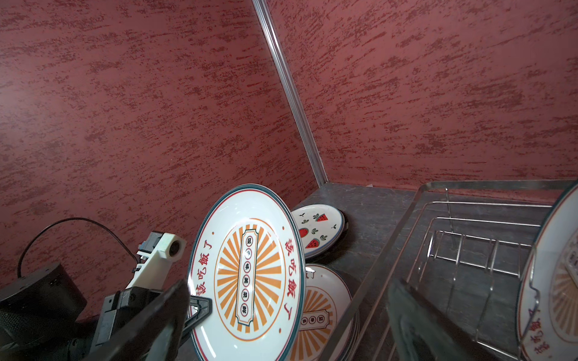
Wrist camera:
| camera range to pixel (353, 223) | 53.9 centimeters |
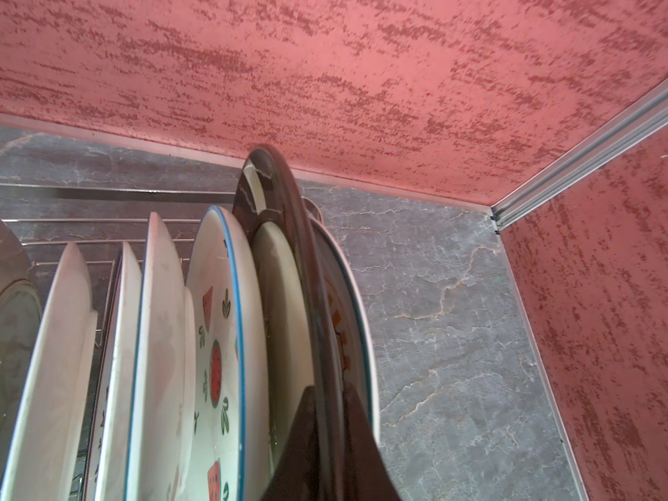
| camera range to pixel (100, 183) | 31.8 centimeters |
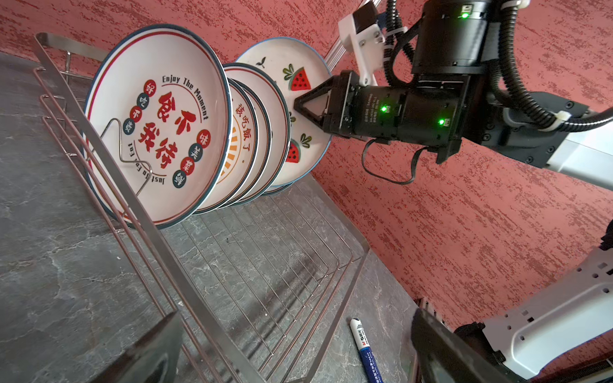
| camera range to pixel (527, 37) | 58.7 centimeters |
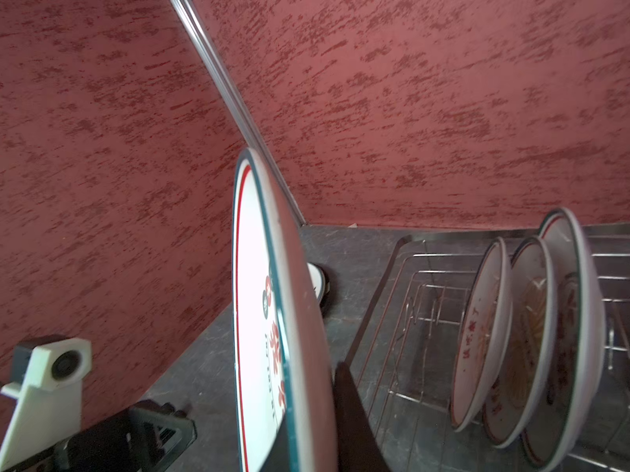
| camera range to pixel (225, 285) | 76.2 centimeters |
